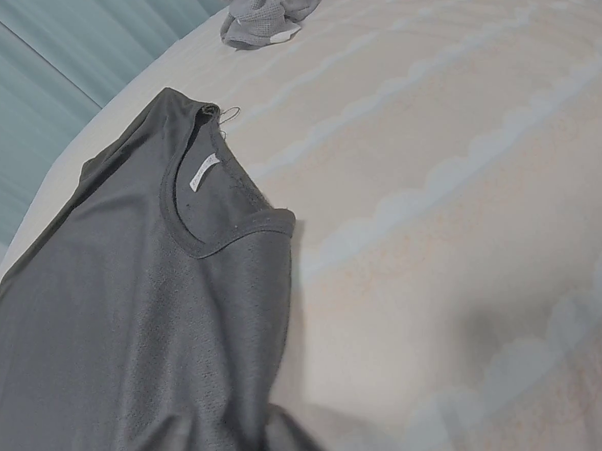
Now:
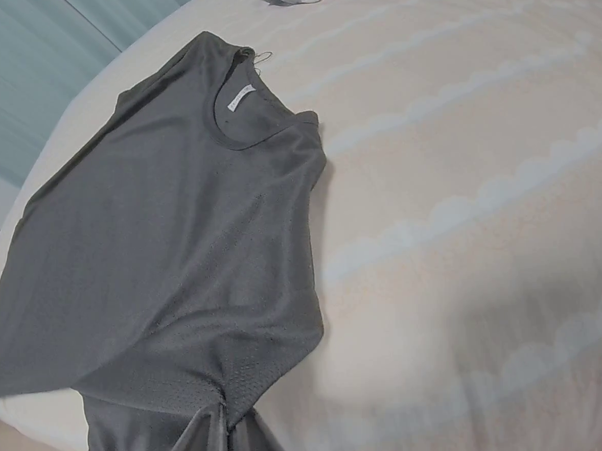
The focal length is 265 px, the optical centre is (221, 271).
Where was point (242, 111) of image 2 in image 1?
[205, 191]
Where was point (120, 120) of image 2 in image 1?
[84, 194]
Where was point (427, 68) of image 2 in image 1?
[444, 112]
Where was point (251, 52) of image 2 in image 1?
[216, 110]
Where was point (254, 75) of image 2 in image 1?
[219, 140]
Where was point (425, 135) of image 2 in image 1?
[464, 227]
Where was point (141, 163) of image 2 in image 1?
[96, 257]
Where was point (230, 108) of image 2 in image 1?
[192, 185]
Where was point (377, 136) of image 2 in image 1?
[393, 233]
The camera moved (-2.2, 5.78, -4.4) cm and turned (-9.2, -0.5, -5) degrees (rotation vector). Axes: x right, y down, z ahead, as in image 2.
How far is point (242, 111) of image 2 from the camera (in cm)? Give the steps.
In image 1: (205, 191)
Lens distortion: too large to triangulate
Depth ≈ 21.1 cm
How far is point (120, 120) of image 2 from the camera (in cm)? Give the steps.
In image 1: (84, 194)
Lens distortion: too large to triangulate
Depth ≈ 37.8 cm
